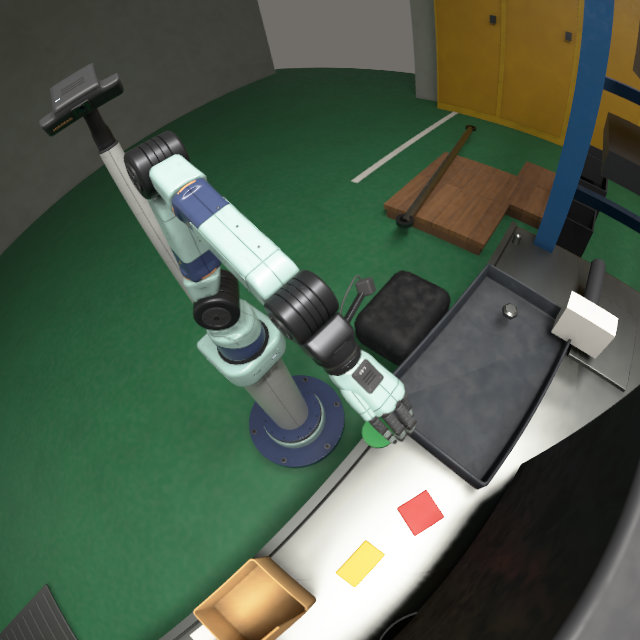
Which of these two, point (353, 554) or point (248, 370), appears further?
point (248, 370)

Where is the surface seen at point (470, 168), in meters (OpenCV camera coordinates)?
(1.318, -1.327, 2.479)

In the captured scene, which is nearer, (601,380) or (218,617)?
(218,617)

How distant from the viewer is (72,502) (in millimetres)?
1428

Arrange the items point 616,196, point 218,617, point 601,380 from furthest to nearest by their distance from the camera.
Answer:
point 616,196
point 601,380
point 218,617

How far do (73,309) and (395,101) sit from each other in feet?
15.96

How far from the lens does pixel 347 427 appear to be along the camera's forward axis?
5.034 feet

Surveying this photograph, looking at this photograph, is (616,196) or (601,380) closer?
(601,380)

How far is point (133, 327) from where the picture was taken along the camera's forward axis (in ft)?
7.15

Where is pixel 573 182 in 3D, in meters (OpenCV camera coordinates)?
(0.689, -0.374, 0.658)

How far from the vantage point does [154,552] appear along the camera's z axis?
1.25 m

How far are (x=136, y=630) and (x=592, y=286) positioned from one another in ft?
7.81

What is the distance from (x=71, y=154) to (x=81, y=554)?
20.710 feet

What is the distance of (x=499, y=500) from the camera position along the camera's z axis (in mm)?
526

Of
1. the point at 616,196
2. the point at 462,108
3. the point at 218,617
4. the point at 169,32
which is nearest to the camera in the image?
the point at 218,617

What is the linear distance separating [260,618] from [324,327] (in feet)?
1.94

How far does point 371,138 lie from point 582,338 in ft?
11.15

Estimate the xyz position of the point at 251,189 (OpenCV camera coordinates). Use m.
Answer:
(-0.664, -1.265, 2.989)

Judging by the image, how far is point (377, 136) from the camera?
3309mm

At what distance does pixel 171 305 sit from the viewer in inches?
87.91

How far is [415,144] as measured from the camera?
3.09 m

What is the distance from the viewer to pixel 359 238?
230.1cm

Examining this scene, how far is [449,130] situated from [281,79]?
4846mm
